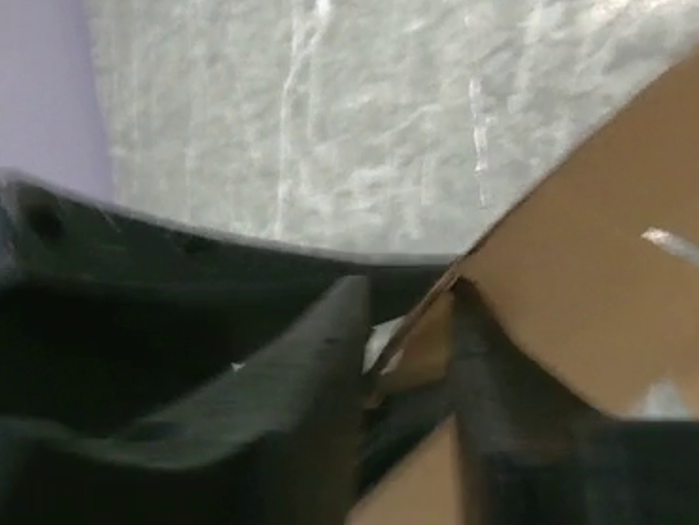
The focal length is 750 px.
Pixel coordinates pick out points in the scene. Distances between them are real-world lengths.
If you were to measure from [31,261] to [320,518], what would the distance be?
0.075 metres

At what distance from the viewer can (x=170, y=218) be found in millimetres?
652

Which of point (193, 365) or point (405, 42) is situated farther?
point (405, 42)

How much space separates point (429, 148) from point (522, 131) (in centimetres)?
6.2

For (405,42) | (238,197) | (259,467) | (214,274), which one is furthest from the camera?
(238,197)

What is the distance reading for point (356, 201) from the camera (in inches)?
16.83

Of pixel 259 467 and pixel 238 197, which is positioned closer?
pixel 259 467

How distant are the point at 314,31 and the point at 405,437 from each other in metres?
0.313

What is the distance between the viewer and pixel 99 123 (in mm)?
763

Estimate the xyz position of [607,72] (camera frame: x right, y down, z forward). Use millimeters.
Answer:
(99, -73, 274)

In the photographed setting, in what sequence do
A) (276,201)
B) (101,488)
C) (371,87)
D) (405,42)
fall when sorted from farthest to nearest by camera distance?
(276,201) > (371,87) > (405,42) > (101,488)

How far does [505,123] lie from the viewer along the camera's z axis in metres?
0.323

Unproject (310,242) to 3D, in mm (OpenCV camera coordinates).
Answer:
(-24, -13, 477)

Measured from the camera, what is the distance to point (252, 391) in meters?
0.091

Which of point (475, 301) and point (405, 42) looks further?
point (405, 42)

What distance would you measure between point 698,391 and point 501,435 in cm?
22.0

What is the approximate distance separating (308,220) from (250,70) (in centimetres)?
10.8

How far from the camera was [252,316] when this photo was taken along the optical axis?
170 millimetres

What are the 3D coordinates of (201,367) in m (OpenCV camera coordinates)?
(-0.036, 0.025, 0.188)

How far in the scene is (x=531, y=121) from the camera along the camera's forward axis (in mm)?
310

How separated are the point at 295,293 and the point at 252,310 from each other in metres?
0.010

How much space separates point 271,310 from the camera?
17.0 cm

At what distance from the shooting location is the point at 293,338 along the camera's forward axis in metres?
0.111
